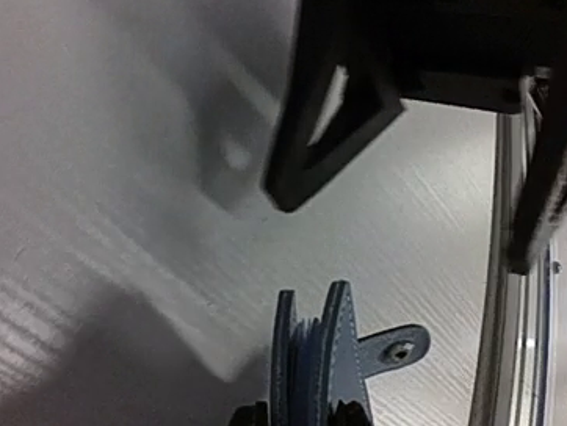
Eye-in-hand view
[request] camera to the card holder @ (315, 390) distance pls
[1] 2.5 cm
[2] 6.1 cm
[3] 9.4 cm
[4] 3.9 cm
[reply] [3]
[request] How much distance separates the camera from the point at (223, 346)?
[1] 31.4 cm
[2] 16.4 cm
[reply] [2]
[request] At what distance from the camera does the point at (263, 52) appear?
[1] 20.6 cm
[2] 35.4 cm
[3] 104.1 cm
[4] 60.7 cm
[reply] [1]
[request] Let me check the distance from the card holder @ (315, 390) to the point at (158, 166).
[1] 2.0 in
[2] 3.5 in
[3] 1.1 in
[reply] [2]
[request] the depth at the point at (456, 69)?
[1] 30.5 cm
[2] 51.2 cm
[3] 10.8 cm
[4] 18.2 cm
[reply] [4]
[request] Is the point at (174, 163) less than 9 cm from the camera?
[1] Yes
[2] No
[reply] [2]
